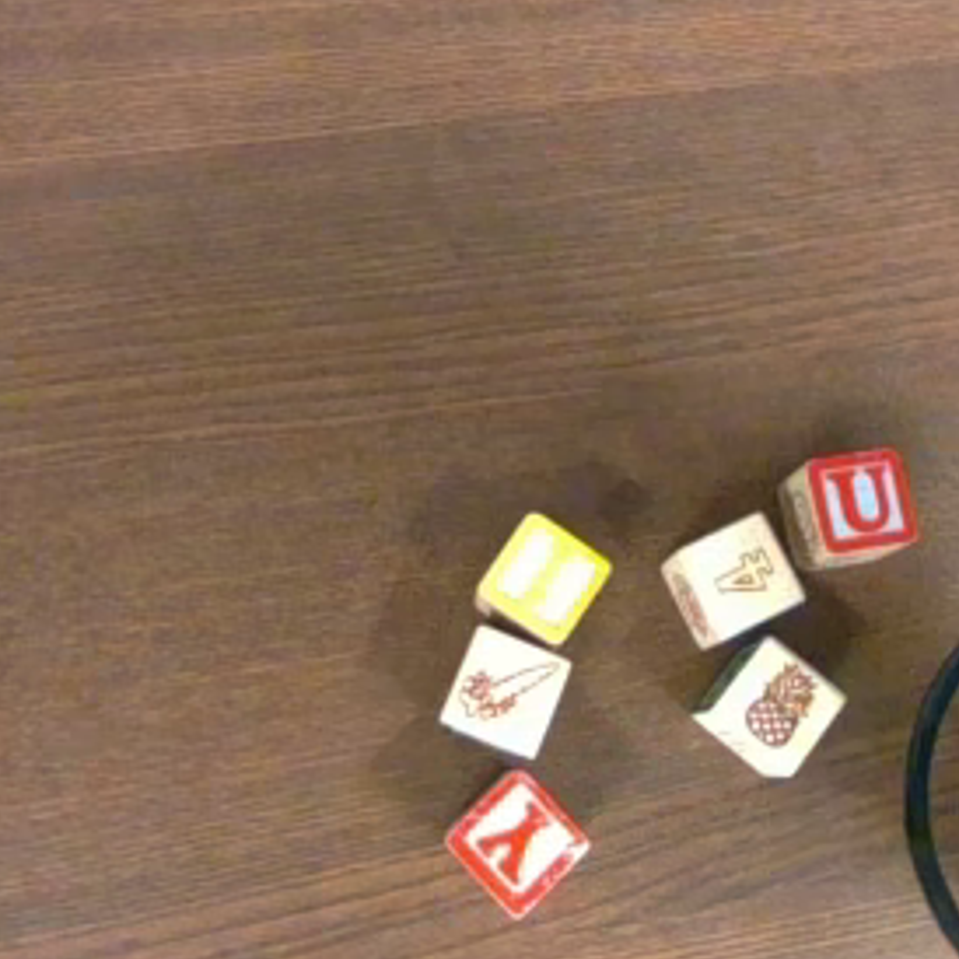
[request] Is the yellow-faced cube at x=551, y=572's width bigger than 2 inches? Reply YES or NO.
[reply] NO
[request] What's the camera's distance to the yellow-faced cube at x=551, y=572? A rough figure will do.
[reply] 13 inches
